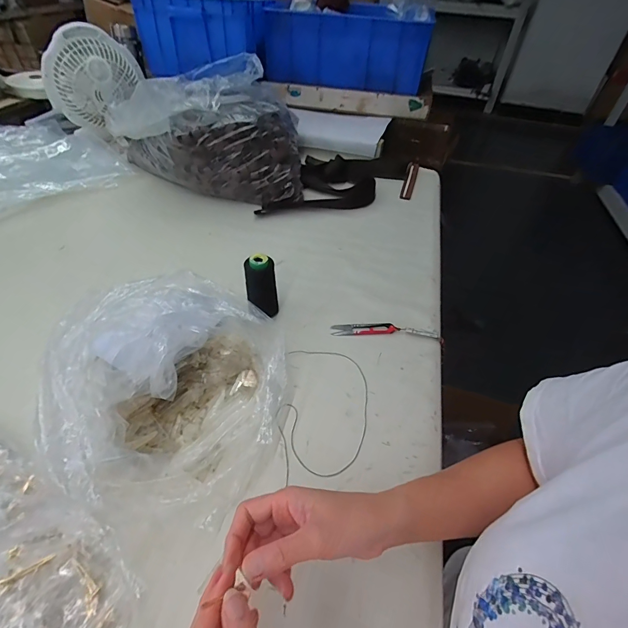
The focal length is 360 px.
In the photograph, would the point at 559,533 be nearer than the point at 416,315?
Yes

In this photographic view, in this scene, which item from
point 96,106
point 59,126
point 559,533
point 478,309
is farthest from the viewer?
point 478,309

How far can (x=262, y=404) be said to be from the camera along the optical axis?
0.472 meters

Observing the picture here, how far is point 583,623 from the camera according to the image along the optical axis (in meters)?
0.195

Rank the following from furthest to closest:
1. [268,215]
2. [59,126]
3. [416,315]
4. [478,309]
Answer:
1. [478,309]
2. [59,126]
3. [268,215]
4. [416,315]

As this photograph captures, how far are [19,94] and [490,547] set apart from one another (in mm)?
1697

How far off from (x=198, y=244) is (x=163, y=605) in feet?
2.129

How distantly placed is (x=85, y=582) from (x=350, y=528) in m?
0.271

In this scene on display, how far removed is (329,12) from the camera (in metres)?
1.065

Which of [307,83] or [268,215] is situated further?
[307,83]

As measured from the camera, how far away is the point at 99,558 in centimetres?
36.5

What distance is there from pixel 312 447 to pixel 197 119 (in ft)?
2.389

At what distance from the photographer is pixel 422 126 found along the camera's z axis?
227.5cm

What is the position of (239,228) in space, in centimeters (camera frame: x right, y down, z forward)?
(-16.8, -19.1, 80.0)

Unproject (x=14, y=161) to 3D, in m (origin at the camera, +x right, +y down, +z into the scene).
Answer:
(-0.795, -0.403, 0.948)

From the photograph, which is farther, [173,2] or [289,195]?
[173,2]

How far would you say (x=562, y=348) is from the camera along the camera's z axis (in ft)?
5.696

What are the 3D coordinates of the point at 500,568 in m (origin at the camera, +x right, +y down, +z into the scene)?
(0.134, 0.183, 0.257)

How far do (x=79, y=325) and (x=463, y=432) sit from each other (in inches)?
41.56

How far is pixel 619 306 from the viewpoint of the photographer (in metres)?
1.678

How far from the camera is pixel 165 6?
104.2cm

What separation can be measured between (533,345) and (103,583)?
1935 millimetres

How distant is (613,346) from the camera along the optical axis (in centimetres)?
171.3
